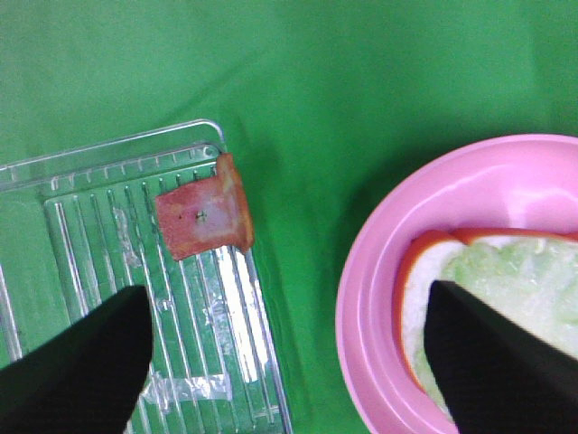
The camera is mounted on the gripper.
**Question:** From where this photo was taken, how far away is the point at (163, 280) (cm)?
**Answer:** Approx. 27.6 cm.

**Question:** Checking: how far is the point at (449, 401) from my camera right now (cm)?
**Answer:** Approx. 10.7 cm.

**Question:** Looking at this photo, what's the depth of the point at (146, 246) (cm)?
**Answer:** Approx. 27.6 cm.

**Question:** How far off is the point at (43, 19) from whoever took this picture (cm)?
**Answer:** Approx. 27.5 cm.

**Question:** Not the pixel distance, the real one: how far is the point at (344, 177) from the point at (254, 320) (cm)?
**Answer:** Approx. 10.3 cm.

**Question:** In this picture, how far from the camera is the point at (344, 177) (cm)?
**Answer:** Approx. 27.1 cm.

**Question:** For this image, is the point at (254, 320) less than 10 cm away from the camera?
**Answer:** Nope.

